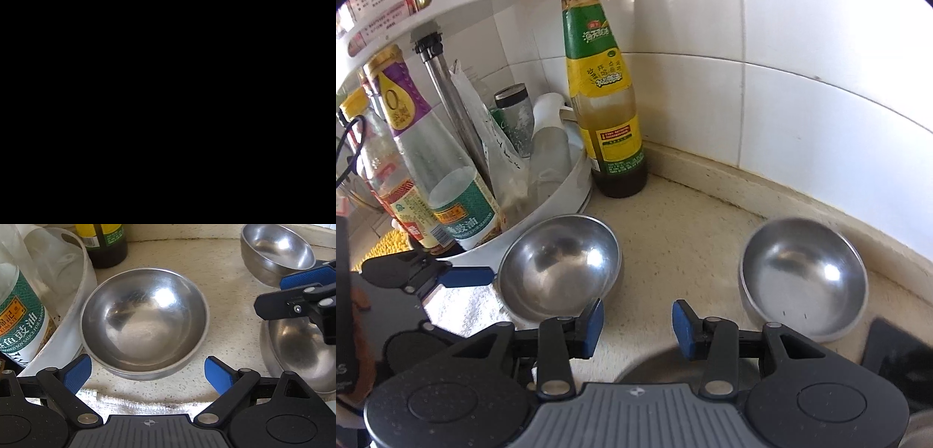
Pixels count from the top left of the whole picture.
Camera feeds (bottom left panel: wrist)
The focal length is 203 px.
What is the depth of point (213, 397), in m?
0.164
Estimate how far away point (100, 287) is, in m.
0.187
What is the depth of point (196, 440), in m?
0.049
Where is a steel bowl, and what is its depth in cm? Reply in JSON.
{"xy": [144, 321], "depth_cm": 18.8}
